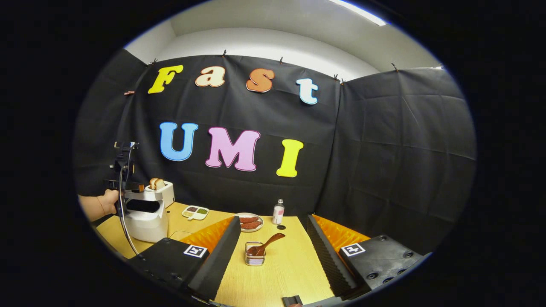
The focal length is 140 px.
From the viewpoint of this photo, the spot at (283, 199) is 38.2 inches away.
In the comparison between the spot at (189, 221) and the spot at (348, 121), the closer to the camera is the spot at (189, 221).
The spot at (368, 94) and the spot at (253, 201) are 50.8 inches apart.
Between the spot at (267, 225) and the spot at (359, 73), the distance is 83.5 inches.
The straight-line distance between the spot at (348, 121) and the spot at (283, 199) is 34.0 inches.
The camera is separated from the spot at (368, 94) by 30.4 inches.
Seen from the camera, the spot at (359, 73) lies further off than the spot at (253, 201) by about 11.2 inches.
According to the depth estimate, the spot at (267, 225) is 27.8 inches from the camera.
